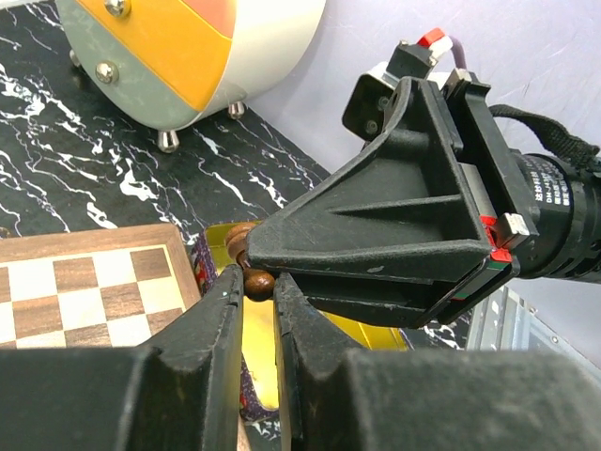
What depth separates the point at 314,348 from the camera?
0.258 ft

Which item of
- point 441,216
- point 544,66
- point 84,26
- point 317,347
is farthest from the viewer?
point 544,66

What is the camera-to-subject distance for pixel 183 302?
0.342 meters

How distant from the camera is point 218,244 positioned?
1.300 feet

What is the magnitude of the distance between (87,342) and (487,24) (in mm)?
488

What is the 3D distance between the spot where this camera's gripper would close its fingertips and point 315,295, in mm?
24

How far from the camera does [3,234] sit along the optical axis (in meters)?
0.321

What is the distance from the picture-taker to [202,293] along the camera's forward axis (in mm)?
364

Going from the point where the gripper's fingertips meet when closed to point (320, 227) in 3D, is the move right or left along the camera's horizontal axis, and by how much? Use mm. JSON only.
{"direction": "right", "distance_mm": 22}

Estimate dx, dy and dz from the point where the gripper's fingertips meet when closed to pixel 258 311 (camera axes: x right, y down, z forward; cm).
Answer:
(-2.6, 6.5, 24.9)

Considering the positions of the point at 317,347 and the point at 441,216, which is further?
the point at 441,216

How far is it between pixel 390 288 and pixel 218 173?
0.351 metres

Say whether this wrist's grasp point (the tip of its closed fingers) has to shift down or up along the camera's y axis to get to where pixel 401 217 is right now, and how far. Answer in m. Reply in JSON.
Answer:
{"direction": "up", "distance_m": 0.022}

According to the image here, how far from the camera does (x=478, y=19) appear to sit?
443 millimetres

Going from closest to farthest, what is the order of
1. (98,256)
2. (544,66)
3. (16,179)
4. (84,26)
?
(98,256) → (16,179) → (84,26) → (544,66)

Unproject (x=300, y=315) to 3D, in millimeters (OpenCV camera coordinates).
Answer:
(0, 22, 98)

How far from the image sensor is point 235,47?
0.341 m

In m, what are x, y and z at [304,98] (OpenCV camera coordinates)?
(0.005, -0.177, 0.571)

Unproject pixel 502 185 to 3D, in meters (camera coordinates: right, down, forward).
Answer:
(0.075, -0.015, 0.157)

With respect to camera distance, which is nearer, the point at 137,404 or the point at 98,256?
the point at 137,404

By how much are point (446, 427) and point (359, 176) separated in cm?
13.8

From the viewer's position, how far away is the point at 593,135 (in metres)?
0.463

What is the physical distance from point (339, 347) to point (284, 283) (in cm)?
4.8

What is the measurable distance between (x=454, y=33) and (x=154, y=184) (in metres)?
0.365

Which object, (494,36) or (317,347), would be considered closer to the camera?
(317,347)

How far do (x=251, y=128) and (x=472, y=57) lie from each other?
279mm

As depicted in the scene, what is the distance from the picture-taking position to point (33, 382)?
0.098 ft
